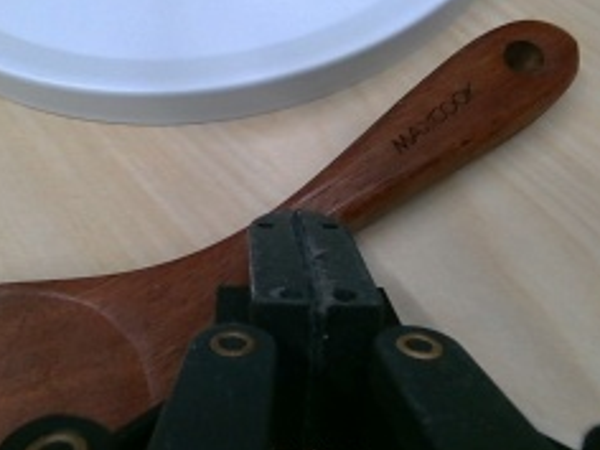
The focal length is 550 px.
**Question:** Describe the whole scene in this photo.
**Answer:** A black gripper is positioned over the handle of a reddish-brown wooden utensil that looks like a spoon or ladle, with lettering and a hole near the end of its handle. Part of a round, pale silvery object is at the top left. Everything rests on a light surface with a wood-grain look.

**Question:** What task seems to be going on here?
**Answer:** The gripper seems to be picking up or setting down a wooden utensil by its handle, though a single photo can't show which.

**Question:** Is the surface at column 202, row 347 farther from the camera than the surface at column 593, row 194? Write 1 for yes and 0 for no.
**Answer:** 0

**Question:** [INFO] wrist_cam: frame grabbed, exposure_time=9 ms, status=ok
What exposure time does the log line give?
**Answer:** 9 ms

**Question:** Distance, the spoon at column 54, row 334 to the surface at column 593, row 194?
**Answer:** 11.9 cm.

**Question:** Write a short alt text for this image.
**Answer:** A black gripper over the handle of a brown wooden kitchen utensil on a light tabletop.

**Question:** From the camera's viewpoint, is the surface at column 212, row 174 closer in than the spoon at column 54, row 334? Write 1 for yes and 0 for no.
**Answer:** 0

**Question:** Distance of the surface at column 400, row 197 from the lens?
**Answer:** 12.7 cm.

